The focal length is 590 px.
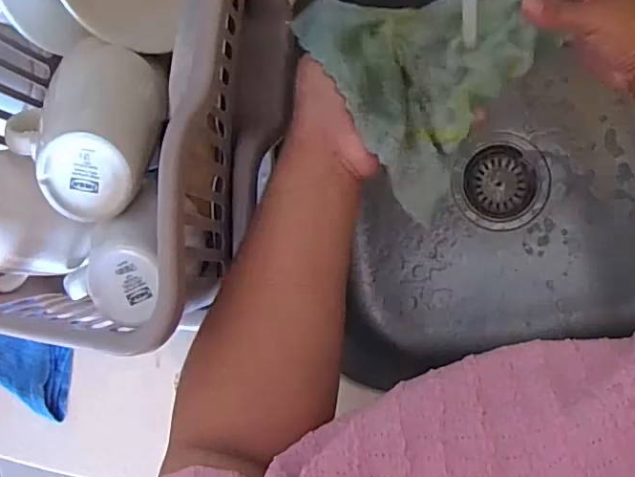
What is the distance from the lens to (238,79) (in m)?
0.45

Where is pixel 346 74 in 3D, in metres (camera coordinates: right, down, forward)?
(0.017, -0.110, 0.391)

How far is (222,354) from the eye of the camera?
1.154 ft

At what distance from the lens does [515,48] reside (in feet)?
1.28

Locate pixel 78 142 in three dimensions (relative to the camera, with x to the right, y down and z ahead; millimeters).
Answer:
(-141, -47, 318)

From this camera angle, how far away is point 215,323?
365 millimetres

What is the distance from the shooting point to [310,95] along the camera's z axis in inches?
15.06

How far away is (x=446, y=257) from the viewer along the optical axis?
64.2 centimetres

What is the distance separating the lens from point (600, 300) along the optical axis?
1.944 ft

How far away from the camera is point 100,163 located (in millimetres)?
329

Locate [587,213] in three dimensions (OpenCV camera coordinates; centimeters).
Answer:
(29.9, -2.4, 60.8)

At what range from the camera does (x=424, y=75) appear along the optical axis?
400 millimetres
